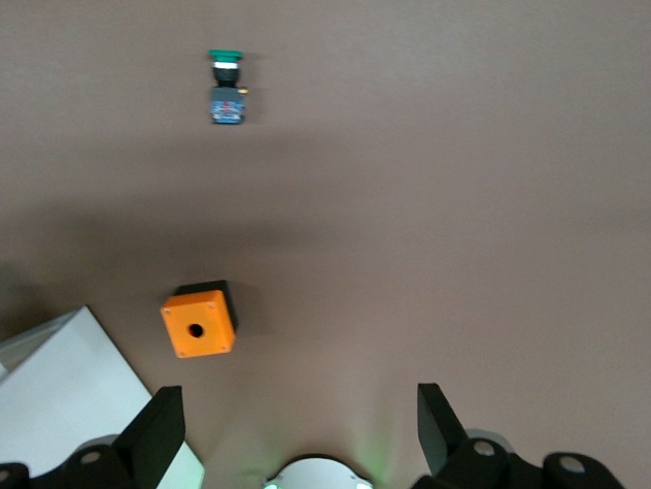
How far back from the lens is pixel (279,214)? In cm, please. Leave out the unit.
52.8
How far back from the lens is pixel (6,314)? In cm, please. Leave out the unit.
58.3
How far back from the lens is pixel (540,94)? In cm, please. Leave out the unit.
47.2
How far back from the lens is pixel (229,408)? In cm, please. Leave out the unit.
64.8
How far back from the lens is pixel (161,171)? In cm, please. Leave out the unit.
50.9
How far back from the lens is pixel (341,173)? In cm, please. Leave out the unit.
50.8
